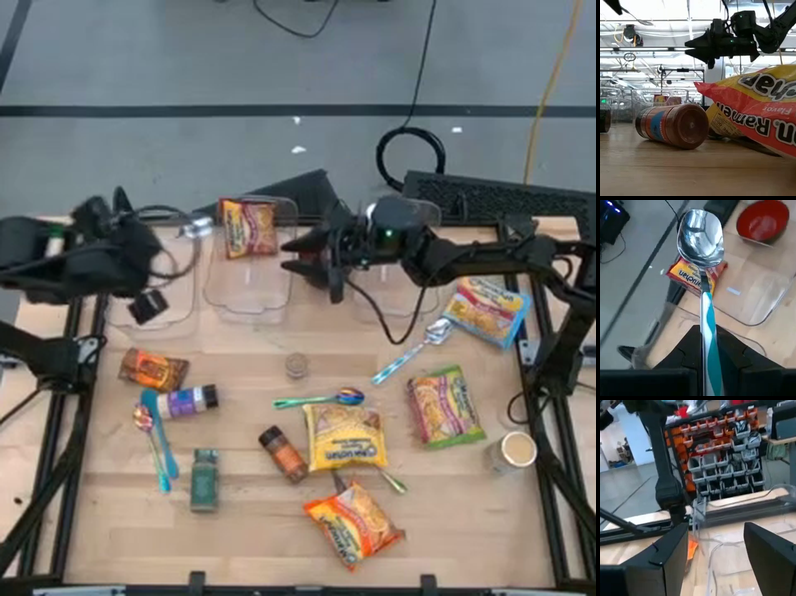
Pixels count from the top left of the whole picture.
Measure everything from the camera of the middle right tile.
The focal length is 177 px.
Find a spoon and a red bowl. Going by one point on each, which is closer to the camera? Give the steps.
Spoon: pixel (701, 244), depth ≈ 13.1 cm
Red bowl: pixel (762, 219), depth ≈ 43.1 cm
Depths: 13.1 < 43.1
Closer to the camera: spoon
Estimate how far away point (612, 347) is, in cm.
164.3
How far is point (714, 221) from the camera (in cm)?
13.4
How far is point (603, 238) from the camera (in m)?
2.090
